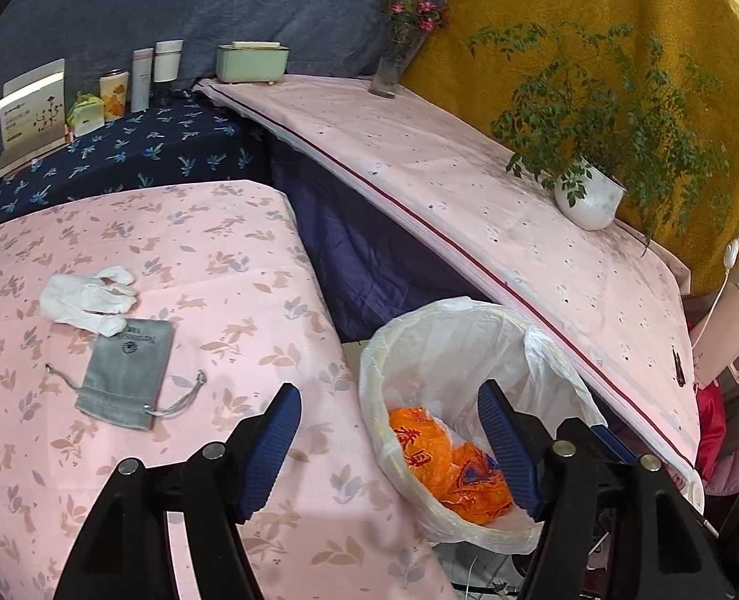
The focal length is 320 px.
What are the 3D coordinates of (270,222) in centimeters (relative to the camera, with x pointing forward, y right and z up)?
(36.8, -12.0, 9.3)

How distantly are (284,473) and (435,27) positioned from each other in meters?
1.259

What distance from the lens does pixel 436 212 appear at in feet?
1.337

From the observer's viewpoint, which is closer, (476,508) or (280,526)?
(280,526)

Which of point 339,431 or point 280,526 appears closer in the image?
point 280,526

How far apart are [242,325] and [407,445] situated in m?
0.248

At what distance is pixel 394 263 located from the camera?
677mm

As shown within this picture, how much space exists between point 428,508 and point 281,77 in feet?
3.286

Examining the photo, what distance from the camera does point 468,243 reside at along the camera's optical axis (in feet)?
1.266

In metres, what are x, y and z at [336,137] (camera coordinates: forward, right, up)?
(0.494, -0.058, 0.273)

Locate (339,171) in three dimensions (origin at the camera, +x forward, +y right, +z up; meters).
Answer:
(0.470, -0.048, 0.198)

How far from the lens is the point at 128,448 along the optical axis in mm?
165

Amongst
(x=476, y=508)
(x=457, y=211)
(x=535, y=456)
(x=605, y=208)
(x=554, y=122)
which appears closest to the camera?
(x=535, y=456)

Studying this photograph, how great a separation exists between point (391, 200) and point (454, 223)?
0.311 feet

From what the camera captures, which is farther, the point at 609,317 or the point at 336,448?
the point at 609,317

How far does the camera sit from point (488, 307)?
0.343 metres

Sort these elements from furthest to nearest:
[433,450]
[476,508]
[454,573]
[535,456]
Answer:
1. [454,573]
2. [433,450]
3. [476,508]
4. [535,456]

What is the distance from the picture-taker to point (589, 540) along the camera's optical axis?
0.130ft

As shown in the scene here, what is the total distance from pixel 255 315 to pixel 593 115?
731 mm

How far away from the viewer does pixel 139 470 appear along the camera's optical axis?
0.063 m

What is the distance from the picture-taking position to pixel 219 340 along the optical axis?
248mm

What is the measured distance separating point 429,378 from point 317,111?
0.606 m

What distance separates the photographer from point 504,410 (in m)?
0.094
